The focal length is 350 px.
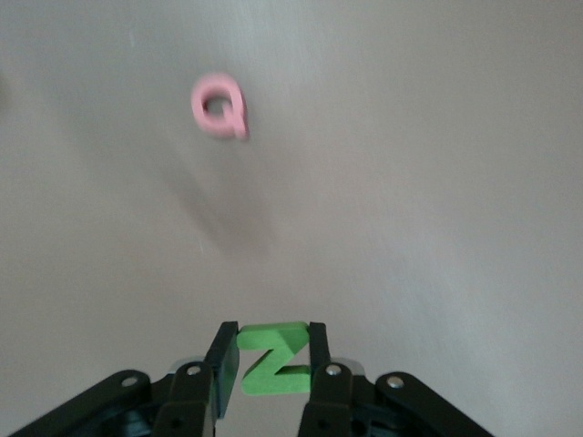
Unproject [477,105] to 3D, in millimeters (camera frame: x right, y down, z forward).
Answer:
(113, -72, 216)

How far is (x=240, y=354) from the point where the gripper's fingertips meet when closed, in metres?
0.104

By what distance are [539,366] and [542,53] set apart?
0.210 metres

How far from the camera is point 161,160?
9.09 inches

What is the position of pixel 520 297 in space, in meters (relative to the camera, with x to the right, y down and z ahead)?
(0.155, 0.051, 0.241)

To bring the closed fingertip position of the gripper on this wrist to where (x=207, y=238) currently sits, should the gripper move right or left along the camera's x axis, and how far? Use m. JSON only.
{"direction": "left", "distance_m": 0.049}

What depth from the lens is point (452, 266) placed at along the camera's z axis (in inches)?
9.37

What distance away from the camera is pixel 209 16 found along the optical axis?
21.1 cm

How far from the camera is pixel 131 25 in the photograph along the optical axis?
0.214 meters

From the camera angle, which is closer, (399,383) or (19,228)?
(399,383)

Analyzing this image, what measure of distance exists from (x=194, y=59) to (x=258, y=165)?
75 millimetres

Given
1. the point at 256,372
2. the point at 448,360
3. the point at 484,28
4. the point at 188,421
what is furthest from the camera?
the point at 448,360

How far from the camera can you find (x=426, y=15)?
20.7 cm

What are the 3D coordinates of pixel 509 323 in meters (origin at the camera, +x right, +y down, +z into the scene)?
(0.151, 0.071, 0.245)

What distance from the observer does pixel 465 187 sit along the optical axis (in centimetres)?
22.7

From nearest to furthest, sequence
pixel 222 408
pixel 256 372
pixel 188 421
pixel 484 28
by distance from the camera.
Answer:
pixel 188 421, pixel 222 408, pixel 256 372, pixel 484 28

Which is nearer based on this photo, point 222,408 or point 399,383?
point 399,383

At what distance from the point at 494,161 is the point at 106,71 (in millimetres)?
252

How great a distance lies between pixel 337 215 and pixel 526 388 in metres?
0.190

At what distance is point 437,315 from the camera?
0.246 metres

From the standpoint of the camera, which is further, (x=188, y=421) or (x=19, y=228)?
(x=19, y=228)

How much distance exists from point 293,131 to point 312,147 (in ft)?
0.052

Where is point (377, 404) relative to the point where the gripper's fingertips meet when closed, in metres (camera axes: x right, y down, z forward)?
(0.036, -0.007, -0.058)

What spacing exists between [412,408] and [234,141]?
0.592ft

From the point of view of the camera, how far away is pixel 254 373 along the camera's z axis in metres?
0.149

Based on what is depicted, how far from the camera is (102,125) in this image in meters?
0.228

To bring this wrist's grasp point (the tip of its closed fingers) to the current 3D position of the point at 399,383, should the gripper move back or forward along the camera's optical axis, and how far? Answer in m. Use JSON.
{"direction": "back", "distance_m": 0.056}
